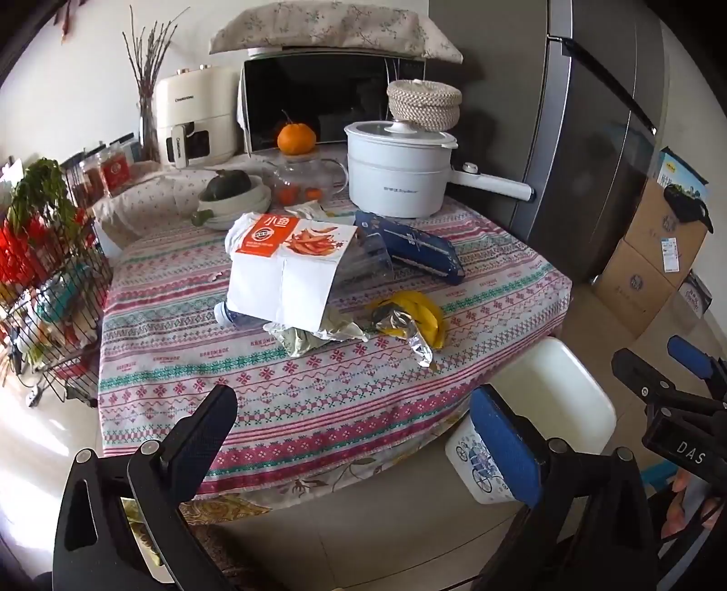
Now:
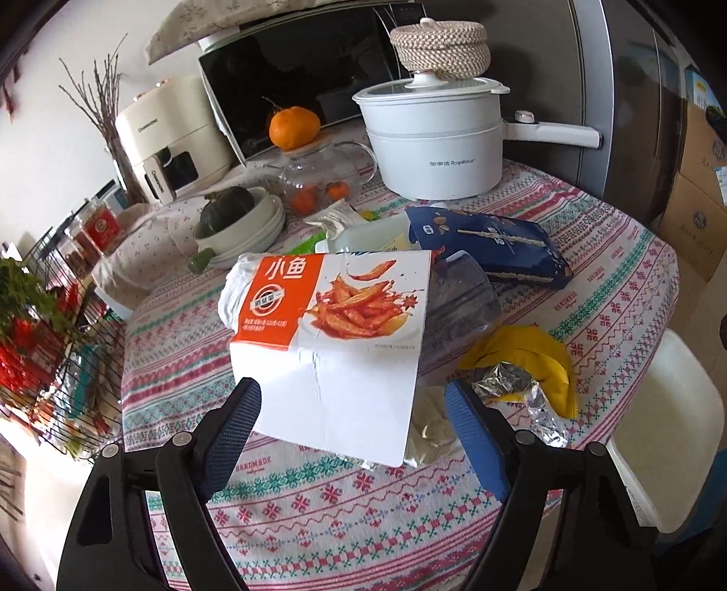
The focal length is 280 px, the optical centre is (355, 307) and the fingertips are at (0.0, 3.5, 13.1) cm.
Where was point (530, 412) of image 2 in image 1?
[410, 344]
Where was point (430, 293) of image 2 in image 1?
[351, 244]
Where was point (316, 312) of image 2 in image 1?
[290, 242]
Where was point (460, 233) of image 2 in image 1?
[385, 231]
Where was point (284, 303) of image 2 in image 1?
[272, 236]
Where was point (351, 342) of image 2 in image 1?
[306, 256]
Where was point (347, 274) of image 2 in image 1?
[310, 229]
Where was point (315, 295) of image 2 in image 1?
[291, 235]
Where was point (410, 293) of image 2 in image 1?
[340, 241]
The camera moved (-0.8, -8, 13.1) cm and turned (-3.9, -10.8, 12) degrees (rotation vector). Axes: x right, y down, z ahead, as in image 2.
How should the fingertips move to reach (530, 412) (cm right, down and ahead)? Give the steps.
Same point in image 1: (410, 344)
Lens distortion: too large to triangulate
Depth ≈ 17.5 cm
Right of the camera ≈ 13.5 cm
Down from the camera ≈ 8.2 cm
From the fingertips = (right, down, depth) - fingertips = (13.5, 8.2, 17.5) - (0.0, 3.5, 13.1) = (13.5, 4.7, 4.4) cm
Is that point where the fingertips would close? no
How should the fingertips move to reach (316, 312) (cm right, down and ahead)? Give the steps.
Same point in image 1: (290, 242)
Lens distortion: small
With the camera's turn undone = (290, 242) rotated by (3.9, 10.8, -12) degrees = (329, 233)
Shift in y = 233 - 312 = -79 px
Pixels from centre = 233 - 307 = -74 px
Depth = (focal length × move down - pixels from centre × move ahead) / shift = (280 × (-8) - (-74) × 13.1) / (-79) = (-2240 - (-969.4)) / (-79) = -1270.6 / (-79) = 16.1 cm
Right of the camera = (x - centre x) × depth / focal length = (316 - 355) × 16.1 / 280 = -2.2 cm
Down from the camera = (y - centre y) × depth / focal length = (312 - 307) × 16.1 / 280 = 0.3 cm
From the fingertips = (right, down, depth) - fingertips = (-2.2, 0.3, 16.1) - (0.0, 3.5, 13.1) = (-2.2, -3.2, 3.0) cm
Is that point where the fingertips would close? no
